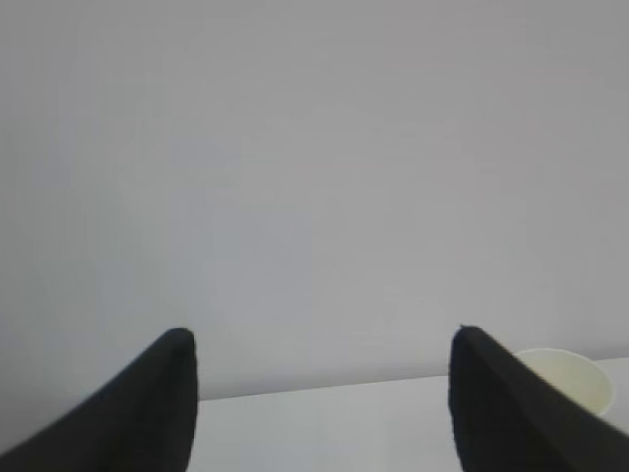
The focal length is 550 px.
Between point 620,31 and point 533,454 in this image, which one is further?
point 620,31

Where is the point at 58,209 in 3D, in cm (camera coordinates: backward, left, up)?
(-53.1, 24.7, 2.6)

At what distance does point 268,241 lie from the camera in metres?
0.560

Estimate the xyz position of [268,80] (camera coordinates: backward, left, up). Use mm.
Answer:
(-471, 40, 134)

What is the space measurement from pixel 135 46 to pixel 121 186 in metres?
0.134

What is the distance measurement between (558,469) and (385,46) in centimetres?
43.1

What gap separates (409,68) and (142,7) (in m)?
0.225

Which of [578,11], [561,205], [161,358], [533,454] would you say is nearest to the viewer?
[533,454]

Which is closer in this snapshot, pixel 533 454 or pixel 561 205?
pixel 533 454

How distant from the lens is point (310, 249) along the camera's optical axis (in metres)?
0.566

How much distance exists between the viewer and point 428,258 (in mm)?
575

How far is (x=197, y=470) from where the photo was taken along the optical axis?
55.1cm

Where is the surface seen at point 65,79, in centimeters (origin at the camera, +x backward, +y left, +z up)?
(-46.7, 21.2, 13.3)

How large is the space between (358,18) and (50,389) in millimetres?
536

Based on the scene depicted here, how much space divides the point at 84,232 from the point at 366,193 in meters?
0.281

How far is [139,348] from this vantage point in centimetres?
62.7

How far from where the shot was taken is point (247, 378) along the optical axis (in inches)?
25.78

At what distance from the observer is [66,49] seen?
45.4cm

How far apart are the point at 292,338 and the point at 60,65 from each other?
1.186 feet

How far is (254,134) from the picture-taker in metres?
0.497

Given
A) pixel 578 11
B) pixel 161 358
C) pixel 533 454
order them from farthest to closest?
pixel 578 11 → pixel 161 358 → pixel 533 454

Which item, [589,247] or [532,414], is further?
[589,247]

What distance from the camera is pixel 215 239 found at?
55.7 cm
